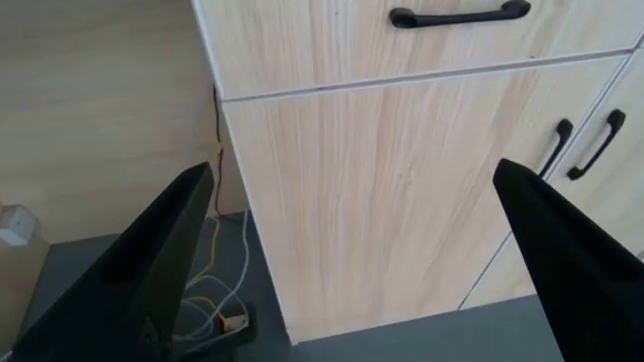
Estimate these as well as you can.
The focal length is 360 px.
cabinet drawers pixel = (420,54)
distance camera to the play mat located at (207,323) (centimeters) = Not visible
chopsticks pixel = No chopsticks in this image
spatial distance the spot at pixel (435,92) to the spot at pixel (516,333) (centimeters) = 88.3
the spot at pixel (420,24) depth (centimeters) = 32.7
